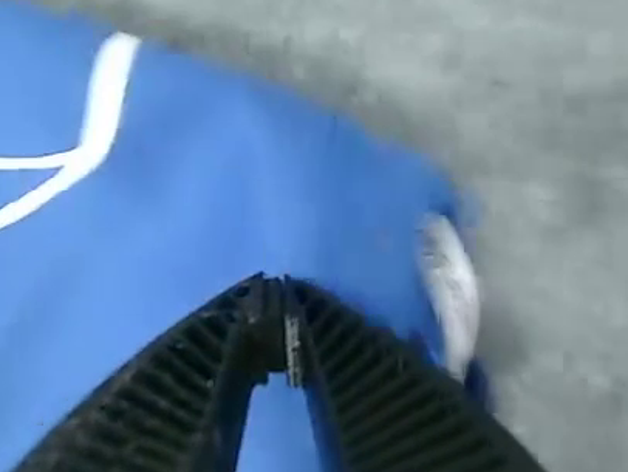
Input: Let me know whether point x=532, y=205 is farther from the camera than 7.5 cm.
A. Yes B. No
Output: A
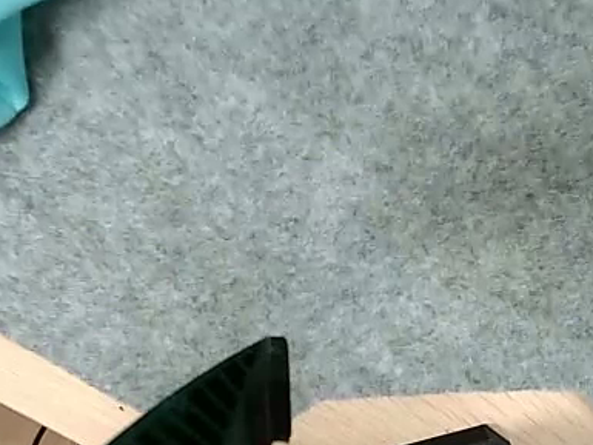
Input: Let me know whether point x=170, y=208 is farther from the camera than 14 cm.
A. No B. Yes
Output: B
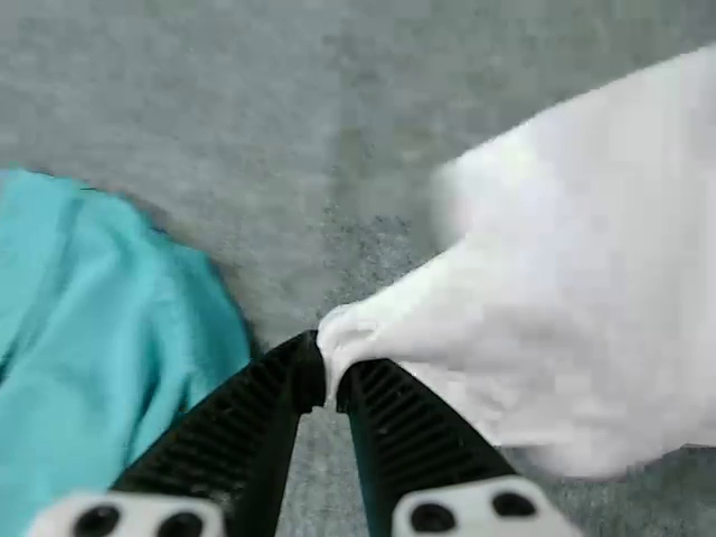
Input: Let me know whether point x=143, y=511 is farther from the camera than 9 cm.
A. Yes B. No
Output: B
